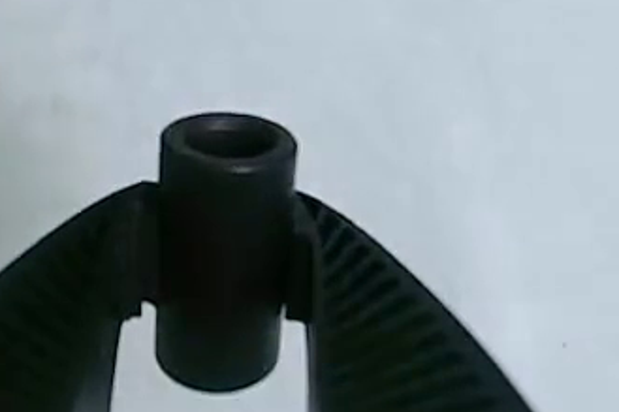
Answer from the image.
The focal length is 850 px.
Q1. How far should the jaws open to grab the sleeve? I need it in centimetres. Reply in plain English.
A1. The sleeve is roughly 2.1 centimetres across.

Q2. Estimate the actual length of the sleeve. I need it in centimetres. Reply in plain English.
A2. The real-world length of the sleeve comes to approximately 4.4 centimetres.

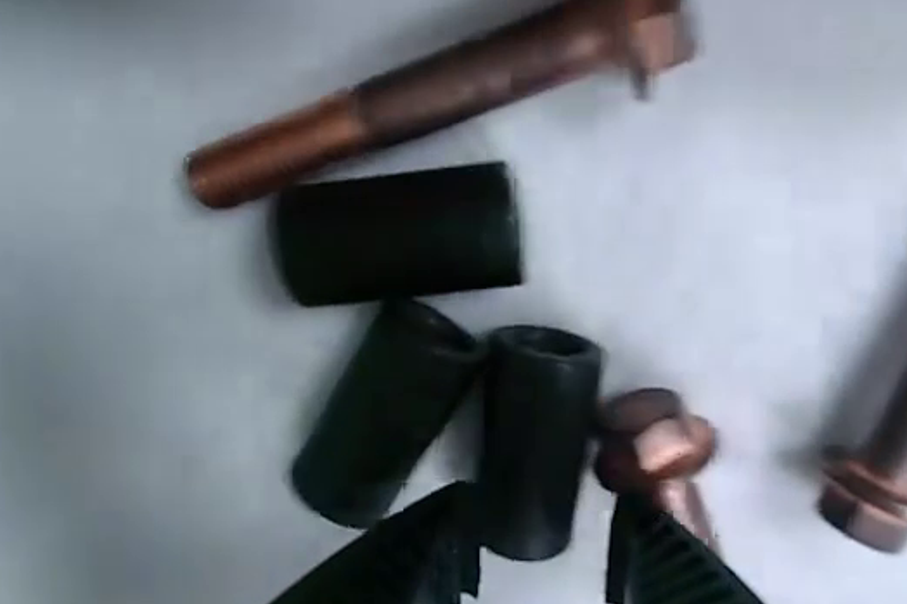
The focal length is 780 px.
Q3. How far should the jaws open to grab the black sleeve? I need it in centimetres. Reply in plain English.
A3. The black sleeve is roughly 1.9 centimetres across.

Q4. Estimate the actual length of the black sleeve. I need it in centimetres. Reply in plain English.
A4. The real-world length of the black sleeve comes to approximately 4.1 centimetres.

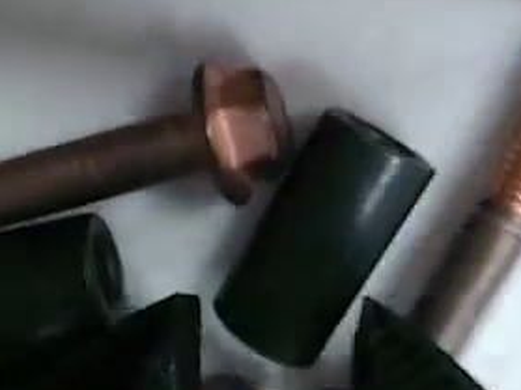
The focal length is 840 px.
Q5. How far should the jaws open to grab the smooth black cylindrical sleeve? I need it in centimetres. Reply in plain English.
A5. The smooth black cylindrical sleeve is roughly 1.9 centimetres across.

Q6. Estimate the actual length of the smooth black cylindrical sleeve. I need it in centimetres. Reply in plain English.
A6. The real-world length of the smooth black cylindrical sleeve comes to approximately 3.9 centimetres.

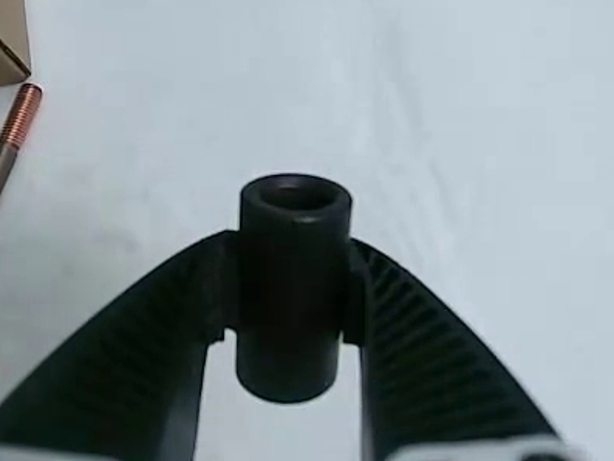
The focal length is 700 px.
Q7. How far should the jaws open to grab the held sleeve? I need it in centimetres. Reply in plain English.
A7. The held sleeve is roughly 2.1 centimetres across.

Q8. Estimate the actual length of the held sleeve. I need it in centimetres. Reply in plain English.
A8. The real-world length of the held sleeve comes to approximately 4.4 centimetres.

